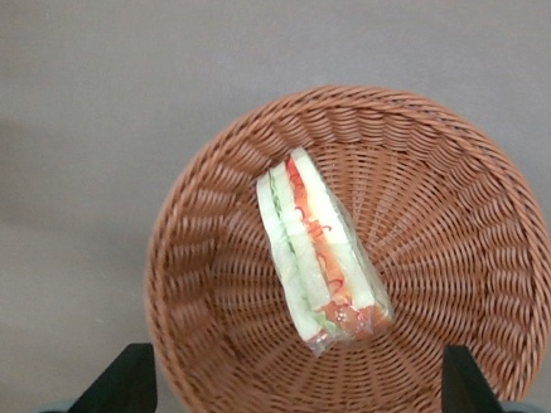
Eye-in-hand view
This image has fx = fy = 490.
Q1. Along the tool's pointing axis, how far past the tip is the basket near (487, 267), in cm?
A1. 22.1 centimetres

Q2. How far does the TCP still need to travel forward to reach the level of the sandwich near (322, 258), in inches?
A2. 5.2 inches

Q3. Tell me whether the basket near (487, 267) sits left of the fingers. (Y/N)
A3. N

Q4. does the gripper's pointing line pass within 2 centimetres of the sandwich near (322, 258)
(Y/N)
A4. Y

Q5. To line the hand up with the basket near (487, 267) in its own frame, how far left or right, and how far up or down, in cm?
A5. 13.2 centimetres to the right, 4.1 centimetres down

